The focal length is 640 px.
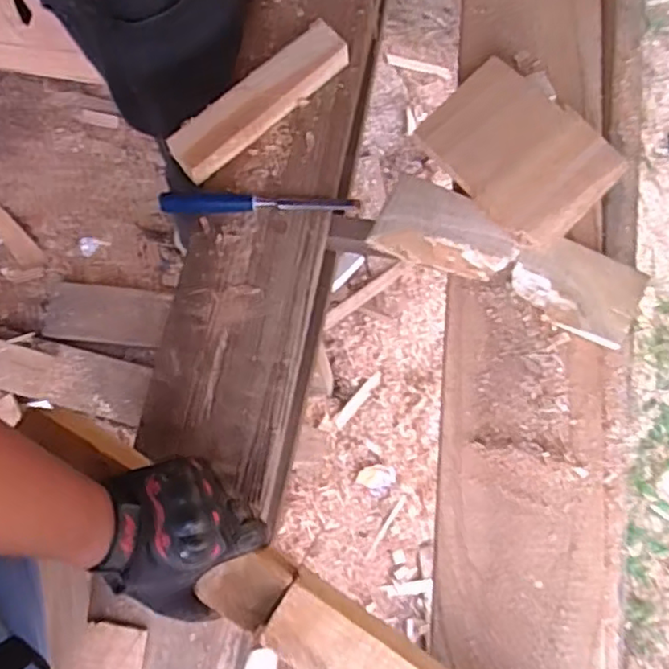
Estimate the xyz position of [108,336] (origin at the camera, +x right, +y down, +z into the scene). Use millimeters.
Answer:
(-468, 4, 1313)

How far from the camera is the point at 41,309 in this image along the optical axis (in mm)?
1338

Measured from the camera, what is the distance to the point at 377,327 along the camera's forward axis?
1.365 metres

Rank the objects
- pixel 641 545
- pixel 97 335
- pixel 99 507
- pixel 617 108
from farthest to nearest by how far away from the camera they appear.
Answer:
pixel 641 545 → pixel 97 335 → pixel 617 108 → pixel 99 507

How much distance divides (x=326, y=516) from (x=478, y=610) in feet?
2.390

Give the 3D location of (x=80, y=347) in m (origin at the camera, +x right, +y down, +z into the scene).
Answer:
(-0.526, 0.028, 1.318)

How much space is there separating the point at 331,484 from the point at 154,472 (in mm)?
857

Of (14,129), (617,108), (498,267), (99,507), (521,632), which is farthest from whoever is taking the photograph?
(14,129)

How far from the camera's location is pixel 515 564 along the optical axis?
645mm

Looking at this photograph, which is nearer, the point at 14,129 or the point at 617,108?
the point at 617,108

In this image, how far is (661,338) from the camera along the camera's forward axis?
189.5 centimetres

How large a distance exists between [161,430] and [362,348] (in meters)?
0.729

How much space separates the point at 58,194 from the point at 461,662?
4.185 ft

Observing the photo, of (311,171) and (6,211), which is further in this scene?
(6,211)

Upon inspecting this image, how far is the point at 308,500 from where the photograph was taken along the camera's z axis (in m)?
1.296

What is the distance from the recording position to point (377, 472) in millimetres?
1393

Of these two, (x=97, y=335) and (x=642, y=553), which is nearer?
(x=97, y=335)

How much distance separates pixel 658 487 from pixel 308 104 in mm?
1606

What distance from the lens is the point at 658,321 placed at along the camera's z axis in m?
1.904

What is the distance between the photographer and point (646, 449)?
1823 mm

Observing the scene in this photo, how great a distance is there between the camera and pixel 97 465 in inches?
21.36

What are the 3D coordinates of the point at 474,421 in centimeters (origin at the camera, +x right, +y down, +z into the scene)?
(14.8, 9.2, 67.1)

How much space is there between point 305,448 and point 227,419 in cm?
58.4
